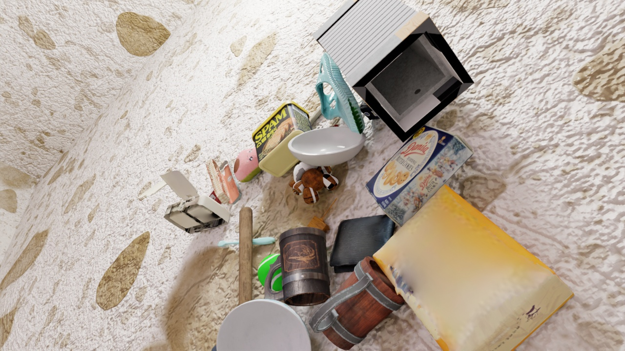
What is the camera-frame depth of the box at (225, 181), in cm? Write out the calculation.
Opposite edges: (213, 159), (230, 204)
Actual size parallel to the image plane ≈ 12.2 cm
Size in pixels = √((230 - 213)² + (204 - 159)²) = 48 px
Focal length ≈ 450 px
Depth = focal length · actual size / size in pixels = 450 · 12.2 / 48 = 114.4 cm
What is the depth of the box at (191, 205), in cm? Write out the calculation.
Opposite edges: (161, 175), (222, 223)
Actual size parallel to the image plane ≈ 18.4 cm
Size in pixels = √((222 - 161)² + (223 - 175)²) = 78 px
Depth = focal length · actual size / size in pixels = 450 · 18.4 / 78 = 106.2 cm
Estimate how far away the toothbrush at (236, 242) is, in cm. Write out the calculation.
Opposite edges: (217, 244), (275, 240)
Actual size parallel to the image plane ≈ 12.4 cm
Size in pixels = √((275 - 217)² + (244 - 240)²) = 58 px
Depth = focal length · actual size / size in pixels = 450 · 12.4 / 58 = 96.2 cm
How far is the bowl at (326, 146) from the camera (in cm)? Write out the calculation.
Opposite edges: (289, 150), (365, 139)
Actual size parallel to the image plane ≈ 14.7 cm
Size in pixels = √((365 - 289)² + (150 - 139)²) = 77 px
Depth = focal length · actual size / size in pixels = 450 · 14.7 / 77 = 85.9 cm
